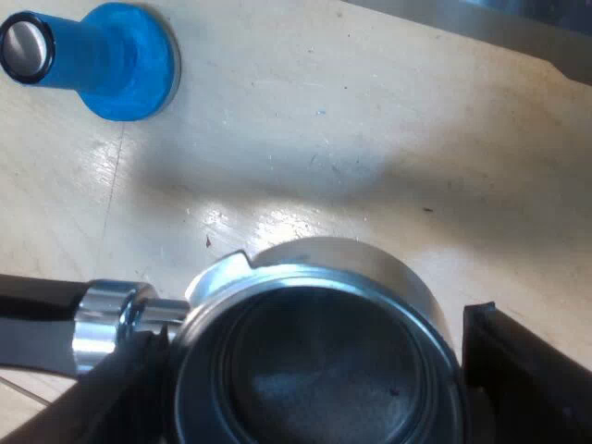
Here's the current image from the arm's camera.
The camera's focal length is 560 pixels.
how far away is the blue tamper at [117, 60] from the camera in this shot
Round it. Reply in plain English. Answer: From the viewpoint of this photo, the blue tamper at [117, 60] is 23 cm away.
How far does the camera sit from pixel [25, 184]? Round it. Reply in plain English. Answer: Relative to the camera, pixel [25, 184] sits at a depth of 29 cm.
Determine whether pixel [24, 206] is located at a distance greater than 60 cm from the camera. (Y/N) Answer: N
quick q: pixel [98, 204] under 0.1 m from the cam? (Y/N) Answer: N
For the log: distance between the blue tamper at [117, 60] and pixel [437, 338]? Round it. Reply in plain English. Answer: A string stretched from the blue tamper at [117, 60] to pixel [437, 338] would measure 18 cm.
